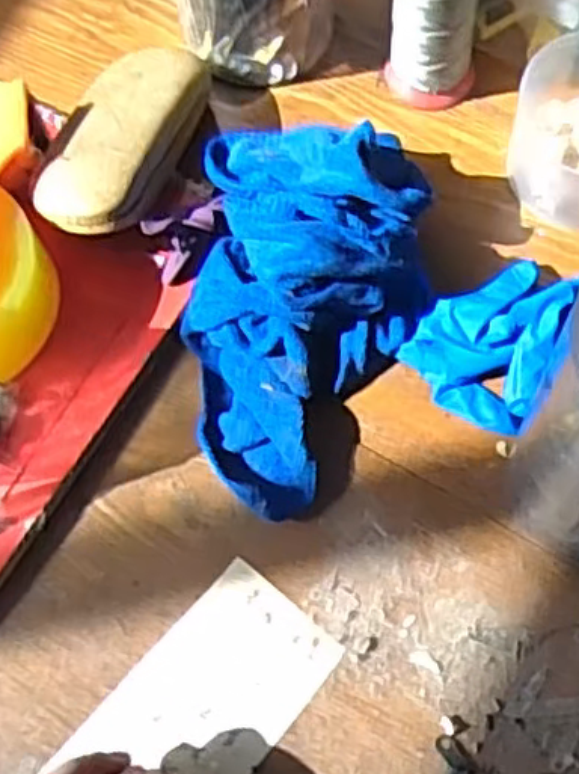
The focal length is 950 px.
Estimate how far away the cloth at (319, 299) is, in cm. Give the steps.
Endpoints: (301, 125), (299, 518)
True size ≈ 21.6 cm
Size in the image = √((301 - 299)² + (518 - 125)²) = 393 px
Distance = focal length · true size / size in the image = 950 · 21.6 / 393 = 52.2 cm
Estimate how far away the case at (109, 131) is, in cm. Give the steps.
Endpoints: (179, 50), (69, 234)
True size ≈ 12.4 cm
Size in the image = √((179 - 69)² + (234 - 50)²) = 214 px
Distance = focal length · true size / size in the image = 950 · 12.4 / 214 = 55.0 cm
